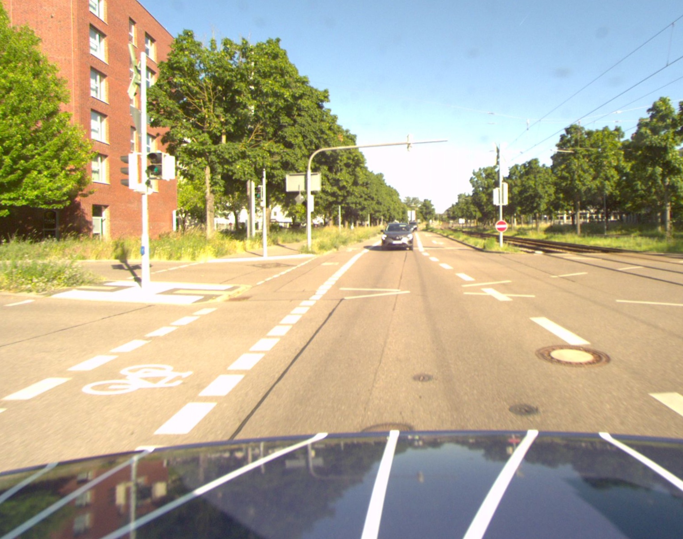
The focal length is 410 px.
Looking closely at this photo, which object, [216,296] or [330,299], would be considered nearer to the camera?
[330,299]

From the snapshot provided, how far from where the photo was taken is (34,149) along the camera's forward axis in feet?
69.6

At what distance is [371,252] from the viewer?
23010mm

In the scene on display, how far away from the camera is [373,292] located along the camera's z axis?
33.1 feet

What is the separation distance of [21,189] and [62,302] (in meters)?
14.7

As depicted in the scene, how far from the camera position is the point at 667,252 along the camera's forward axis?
57.1ft

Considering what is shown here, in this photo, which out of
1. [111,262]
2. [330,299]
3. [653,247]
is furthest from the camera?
[653,247]

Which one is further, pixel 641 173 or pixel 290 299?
pixel 641 173

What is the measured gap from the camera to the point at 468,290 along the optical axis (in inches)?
385

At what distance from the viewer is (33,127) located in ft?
65.9

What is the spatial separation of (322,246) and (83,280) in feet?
42.4

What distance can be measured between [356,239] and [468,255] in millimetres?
13288

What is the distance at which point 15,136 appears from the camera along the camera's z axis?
19.6m

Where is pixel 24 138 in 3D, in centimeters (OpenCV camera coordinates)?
(-1391, -597, 1989)

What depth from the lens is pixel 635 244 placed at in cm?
2194

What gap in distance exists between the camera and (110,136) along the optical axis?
3257cm

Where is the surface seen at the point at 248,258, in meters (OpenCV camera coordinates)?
(-3.81, -0.53, 18.42)

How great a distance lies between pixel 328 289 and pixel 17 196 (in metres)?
18.0

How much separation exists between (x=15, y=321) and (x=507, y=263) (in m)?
14.1

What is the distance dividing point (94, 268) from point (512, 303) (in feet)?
44.6

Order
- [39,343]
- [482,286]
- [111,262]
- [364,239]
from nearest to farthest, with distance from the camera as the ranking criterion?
1. [39,343]
2. [482,286]
3. [111,262]
4. [364,239]

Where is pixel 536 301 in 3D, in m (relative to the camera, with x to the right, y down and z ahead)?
(4.11, 0.66, 8.13)
